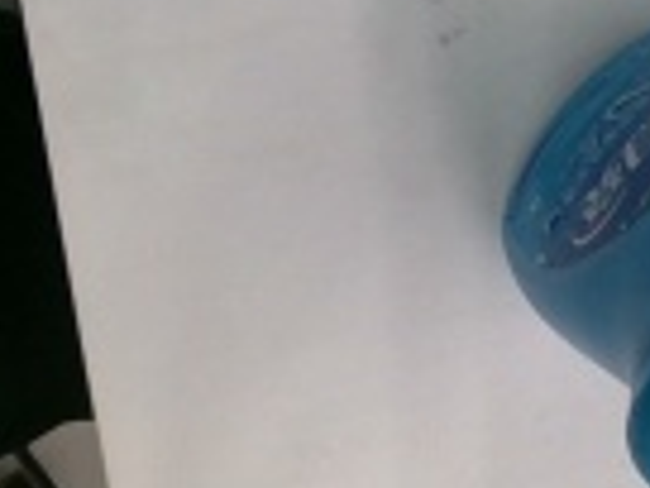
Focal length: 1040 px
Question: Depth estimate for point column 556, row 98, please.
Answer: Roughly 30 cm.

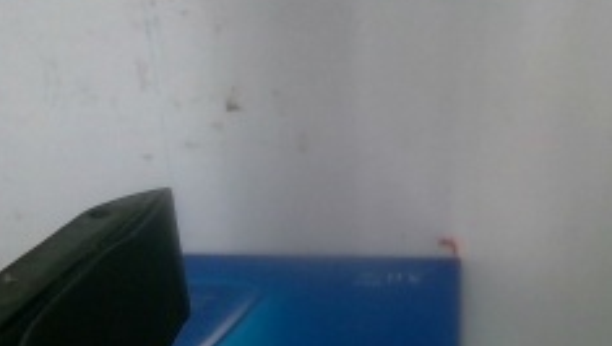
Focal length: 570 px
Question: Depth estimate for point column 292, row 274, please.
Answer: Roughly 29 cm.

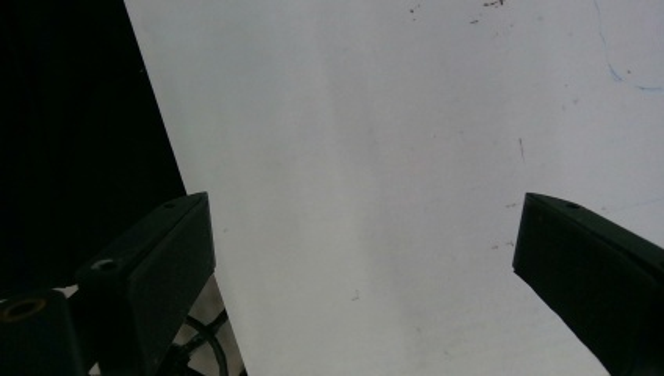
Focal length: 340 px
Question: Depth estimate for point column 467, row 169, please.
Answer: Roughly 23 cm.

